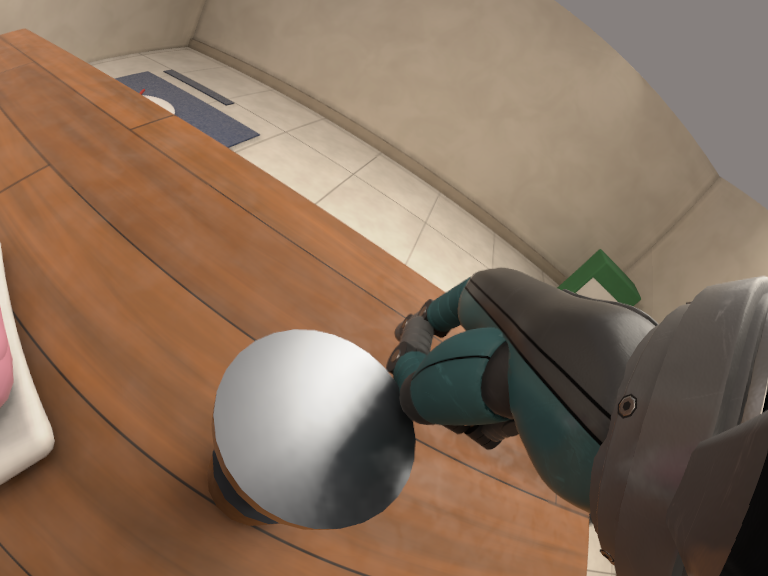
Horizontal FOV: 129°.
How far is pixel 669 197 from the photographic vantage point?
7.094 feet

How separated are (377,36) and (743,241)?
3187 millimetres

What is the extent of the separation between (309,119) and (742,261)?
348.4 cm

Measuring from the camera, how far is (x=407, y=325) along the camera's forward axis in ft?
0.567

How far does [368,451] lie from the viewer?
112 mm

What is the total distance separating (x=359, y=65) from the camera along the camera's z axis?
2.407m

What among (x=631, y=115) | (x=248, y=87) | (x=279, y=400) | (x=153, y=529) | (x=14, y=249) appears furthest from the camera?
(x=248, y=87)

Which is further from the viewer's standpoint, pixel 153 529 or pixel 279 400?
pixel 153 529

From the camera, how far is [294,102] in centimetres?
265.8

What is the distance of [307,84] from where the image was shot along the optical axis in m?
2.611

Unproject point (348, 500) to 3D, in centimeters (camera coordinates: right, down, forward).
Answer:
(-1.2, 6.9, 9.6)

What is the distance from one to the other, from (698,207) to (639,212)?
1.981ft

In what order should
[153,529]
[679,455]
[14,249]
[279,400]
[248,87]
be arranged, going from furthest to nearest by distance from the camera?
[248,87] > [14,249] > [153,529] > [279,400] > [679,455]

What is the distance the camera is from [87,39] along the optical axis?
1435mm

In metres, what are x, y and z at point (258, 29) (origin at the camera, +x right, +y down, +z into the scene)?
(-1.155, -2.378, 2.372)

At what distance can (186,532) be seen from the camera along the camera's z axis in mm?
162

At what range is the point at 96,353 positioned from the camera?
200 millimetres

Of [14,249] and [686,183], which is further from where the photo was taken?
[686,183]

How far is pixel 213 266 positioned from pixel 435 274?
5.655 ft

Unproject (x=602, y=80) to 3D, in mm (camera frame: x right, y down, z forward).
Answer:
(1659, -1576, 1890)

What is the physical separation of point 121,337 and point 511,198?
2.914 metres

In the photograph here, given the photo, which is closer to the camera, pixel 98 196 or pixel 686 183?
pixel 98 196

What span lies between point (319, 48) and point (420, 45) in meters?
0.872
